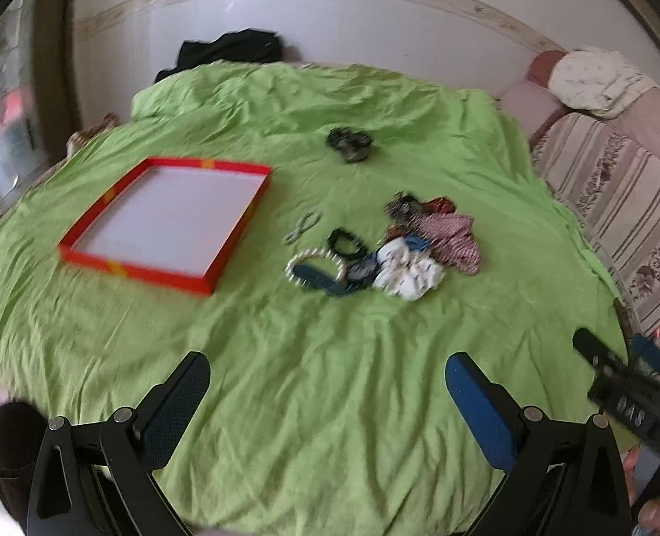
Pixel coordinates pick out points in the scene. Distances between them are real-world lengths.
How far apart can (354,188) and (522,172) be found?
0.496m

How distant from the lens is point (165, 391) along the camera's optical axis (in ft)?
0.237

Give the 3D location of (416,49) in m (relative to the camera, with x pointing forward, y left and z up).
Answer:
(0.690, -0.290, 0.741)

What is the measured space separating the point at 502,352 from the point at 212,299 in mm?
316

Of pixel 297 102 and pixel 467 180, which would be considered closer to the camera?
pixel 467 180

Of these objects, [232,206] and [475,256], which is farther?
[232,206]

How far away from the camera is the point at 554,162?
521 millimetres

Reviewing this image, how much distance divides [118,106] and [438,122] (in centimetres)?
125.0

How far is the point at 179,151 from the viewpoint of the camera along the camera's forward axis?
1.664 feet

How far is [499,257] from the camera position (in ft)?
1.232

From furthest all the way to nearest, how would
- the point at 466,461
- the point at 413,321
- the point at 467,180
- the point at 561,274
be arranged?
the point at 467,180
the point at 561,274
the point at 413,321
the point at 466,461

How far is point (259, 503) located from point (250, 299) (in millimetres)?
192

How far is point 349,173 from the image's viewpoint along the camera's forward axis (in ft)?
1.639

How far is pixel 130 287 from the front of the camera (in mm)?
256

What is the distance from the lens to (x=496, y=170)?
1.747 feet

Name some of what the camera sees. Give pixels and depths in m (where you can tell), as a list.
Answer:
- white scrunchie (409, 270): 0.300 m
- pearl bracelet (315, 265)
- dark scrunchie (348, 143): 0.518 m
- red tray (168, 225): 0.337 m
- black hair tie (344, 243)
- wrinkled green sheet (331, 378): 0.222 m

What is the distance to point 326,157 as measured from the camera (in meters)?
0.541

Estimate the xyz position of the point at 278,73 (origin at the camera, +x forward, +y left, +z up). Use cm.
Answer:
(57.0, 13.0, 49.3)
